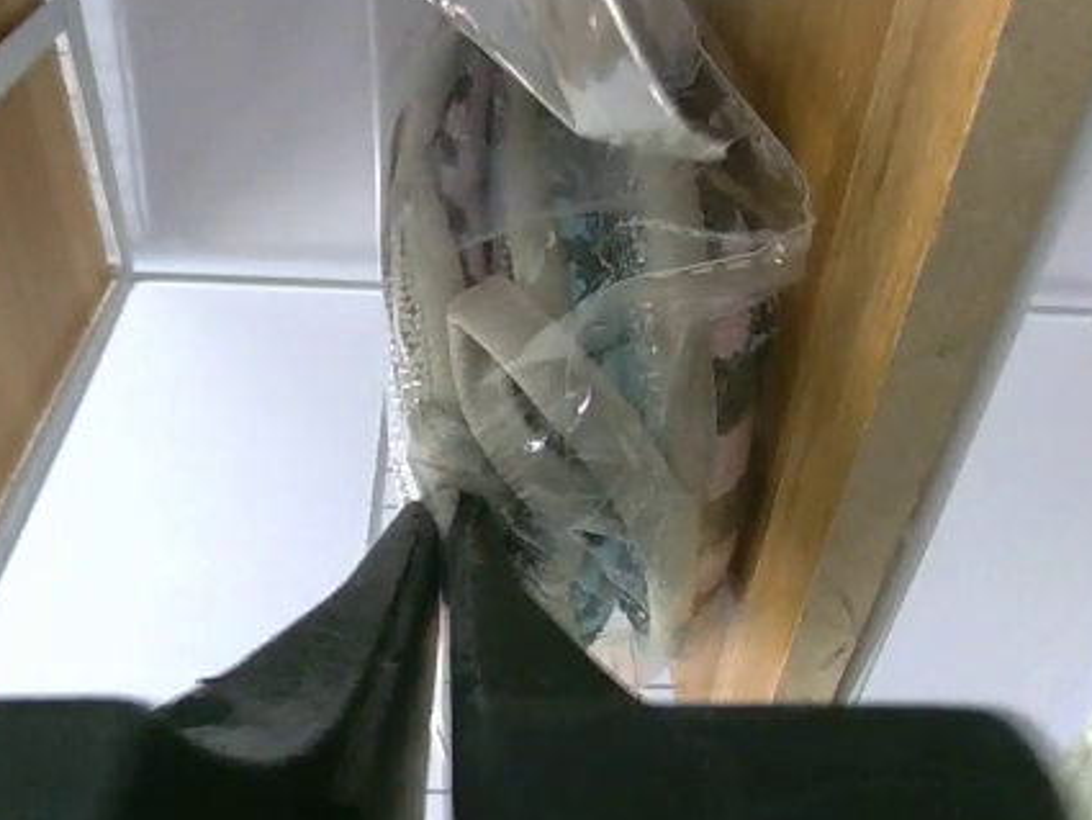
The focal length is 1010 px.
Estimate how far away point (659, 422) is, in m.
0.141
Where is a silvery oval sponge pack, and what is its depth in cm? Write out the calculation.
Location: (584, 417)
Edges: (392, 317), (758, 374)
Apparent size = sqrt((758 - 392)**2 + (374 - 317)**2) = 370 px
Actual size ~ 5.3 cm
Distance = focal length * actual size / apparent size = 1010 * 5.3 / 370 = 14.5 cm
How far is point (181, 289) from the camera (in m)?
0.329
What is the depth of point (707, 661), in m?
0.164
